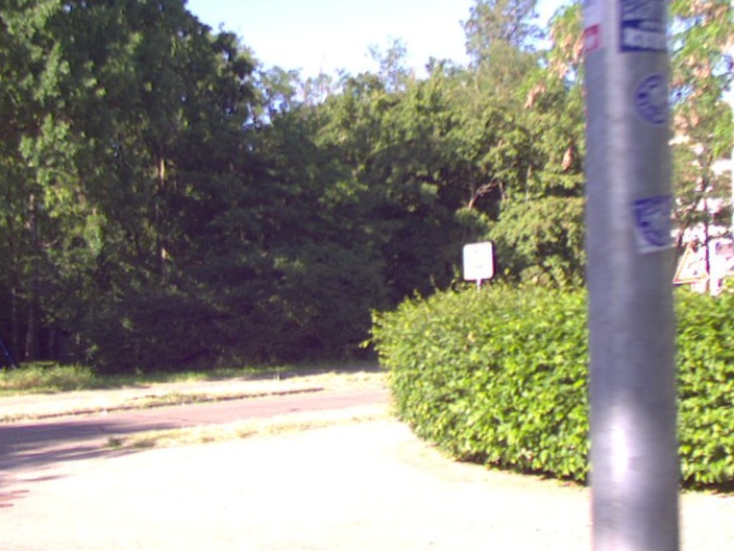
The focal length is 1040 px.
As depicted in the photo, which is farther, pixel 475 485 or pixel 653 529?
pixel 475 485

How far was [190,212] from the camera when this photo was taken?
137 ft

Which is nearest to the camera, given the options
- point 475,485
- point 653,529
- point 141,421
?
point 653,529

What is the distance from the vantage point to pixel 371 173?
49271 mm

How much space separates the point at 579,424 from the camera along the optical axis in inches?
317

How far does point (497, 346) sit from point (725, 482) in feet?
6.36

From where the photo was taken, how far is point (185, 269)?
4176 cm

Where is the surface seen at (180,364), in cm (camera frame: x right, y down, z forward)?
(-662, 307, 3632)

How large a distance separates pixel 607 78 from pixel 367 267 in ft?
126

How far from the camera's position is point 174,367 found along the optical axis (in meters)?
35.9

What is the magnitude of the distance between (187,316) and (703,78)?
3498cm

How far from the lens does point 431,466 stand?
10.1 metres

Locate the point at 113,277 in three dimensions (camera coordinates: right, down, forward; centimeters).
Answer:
(-1265, 5, 5087)

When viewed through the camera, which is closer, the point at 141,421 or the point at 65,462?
the point at 65,462

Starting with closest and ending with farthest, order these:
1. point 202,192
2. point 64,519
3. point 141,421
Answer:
point 64,519 < point 141,421 < point 202,192

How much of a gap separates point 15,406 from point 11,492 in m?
14.5

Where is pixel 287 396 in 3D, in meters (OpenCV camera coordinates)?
(-2.07, 3.01, 26.43)

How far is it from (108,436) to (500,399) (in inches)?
383

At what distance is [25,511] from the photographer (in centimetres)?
866

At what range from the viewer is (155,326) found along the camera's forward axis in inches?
1429

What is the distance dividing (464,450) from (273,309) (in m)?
26.4

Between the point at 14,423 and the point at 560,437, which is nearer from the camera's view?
the point at 560,437

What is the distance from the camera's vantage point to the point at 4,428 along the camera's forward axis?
1912 cm
